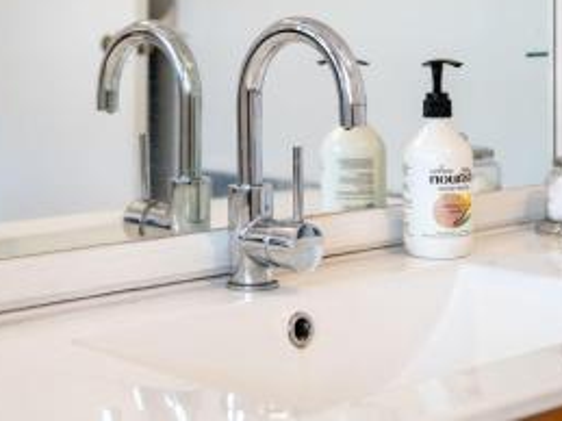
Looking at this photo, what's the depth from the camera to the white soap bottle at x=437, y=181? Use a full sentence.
In camera coordinates, the white soap bottle at x=437, y=181 has a depth of 1.832 m.
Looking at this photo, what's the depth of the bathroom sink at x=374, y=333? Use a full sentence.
In camera coordinates, the bathroom sink at x=374, y=333 has a depth of 1.730 m.
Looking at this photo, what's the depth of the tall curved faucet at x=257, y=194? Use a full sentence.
In camera coordinates, the tall curved faucet at x=257, y=194 has a depth of 1.711 m.
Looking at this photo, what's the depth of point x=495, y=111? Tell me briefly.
In camera coordinates, point x=495, y=111 has a depth of 2.095 m.
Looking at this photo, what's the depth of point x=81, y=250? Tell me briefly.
In camera coordinates, point x=81, y=250 has a depth of 1.642 m.
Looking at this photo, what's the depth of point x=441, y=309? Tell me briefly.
In camera coordinates, point x=441, y=309 has a depth of 1.791 m.
